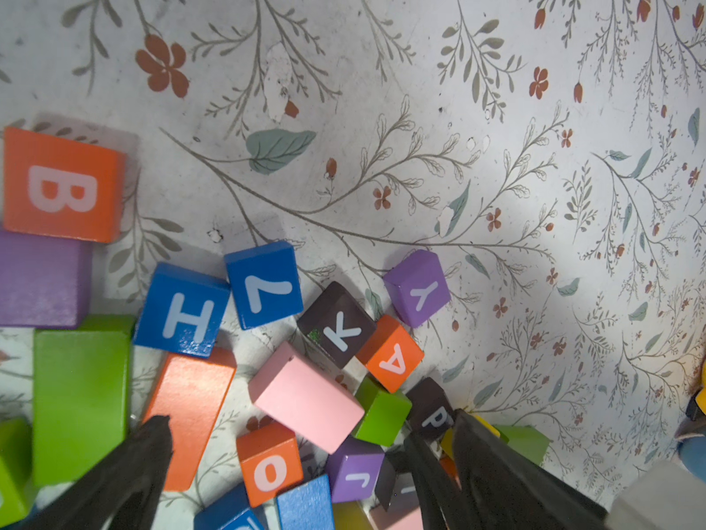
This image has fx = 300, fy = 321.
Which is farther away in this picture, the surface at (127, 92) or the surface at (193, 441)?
surface at (193, 441)

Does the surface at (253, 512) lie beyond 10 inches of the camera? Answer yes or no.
No

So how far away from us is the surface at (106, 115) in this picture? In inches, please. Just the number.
3.8

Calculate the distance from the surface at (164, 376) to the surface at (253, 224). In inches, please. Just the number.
2.7

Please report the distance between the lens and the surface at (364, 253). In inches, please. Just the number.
6.4

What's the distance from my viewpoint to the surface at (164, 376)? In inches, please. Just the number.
4.4

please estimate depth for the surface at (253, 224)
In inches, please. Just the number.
5.2

